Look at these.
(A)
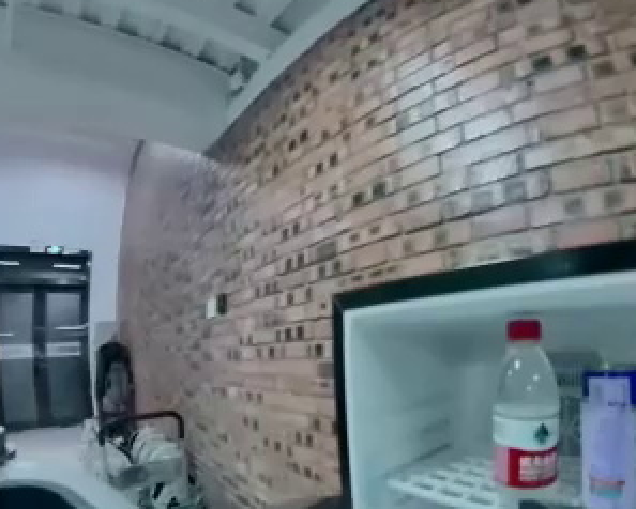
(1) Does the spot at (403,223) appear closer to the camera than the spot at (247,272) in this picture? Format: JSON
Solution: {"answer": true}
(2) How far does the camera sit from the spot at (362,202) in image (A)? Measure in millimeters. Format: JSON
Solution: {"answer_mm": 949}
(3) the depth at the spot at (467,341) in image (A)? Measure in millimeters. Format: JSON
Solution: {"answer_mm": 421}
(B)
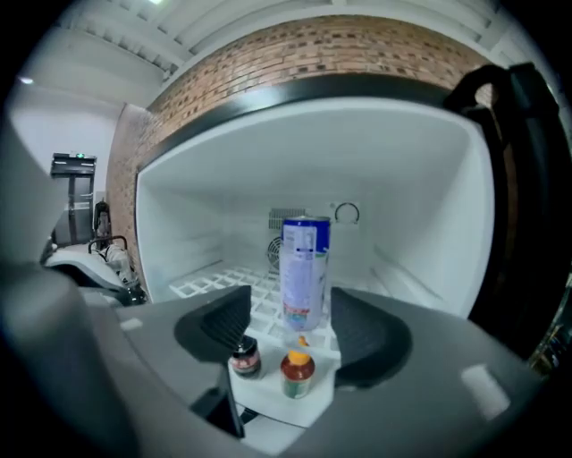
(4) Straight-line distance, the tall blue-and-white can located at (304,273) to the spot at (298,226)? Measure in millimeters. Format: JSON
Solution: {"answer_mm": 44}
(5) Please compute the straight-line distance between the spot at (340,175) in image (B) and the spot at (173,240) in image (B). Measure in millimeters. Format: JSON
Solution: {"answer_mm": 297}
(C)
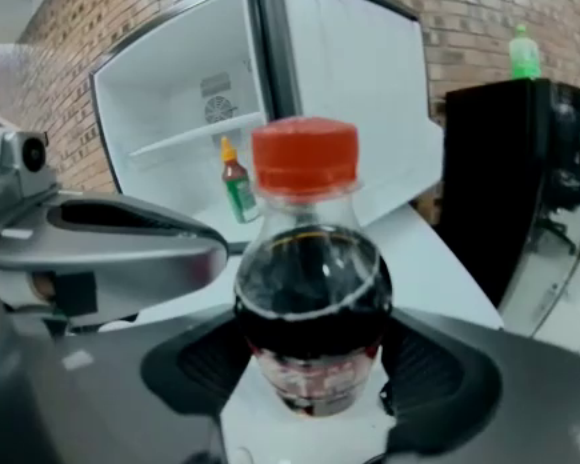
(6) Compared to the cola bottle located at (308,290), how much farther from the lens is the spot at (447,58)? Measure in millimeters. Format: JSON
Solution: {"answer_mm": 331}
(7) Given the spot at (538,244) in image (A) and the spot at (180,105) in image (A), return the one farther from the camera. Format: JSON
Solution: {"answer": "spot at (180,105) in image (A)"}
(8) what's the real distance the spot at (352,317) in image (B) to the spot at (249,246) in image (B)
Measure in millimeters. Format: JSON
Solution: {"answer_mm": 286}
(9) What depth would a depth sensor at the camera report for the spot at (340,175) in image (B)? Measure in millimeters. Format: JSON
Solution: {"answer_mm": 149}
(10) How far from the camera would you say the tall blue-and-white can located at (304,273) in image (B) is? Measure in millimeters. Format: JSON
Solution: {"answer_mm": 121}
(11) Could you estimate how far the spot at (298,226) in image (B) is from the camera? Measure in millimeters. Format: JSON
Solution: {"answer_mm": 120}
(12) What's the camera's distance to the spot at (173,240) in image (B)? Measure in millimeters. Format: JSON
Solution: {"answer_mm": 208}
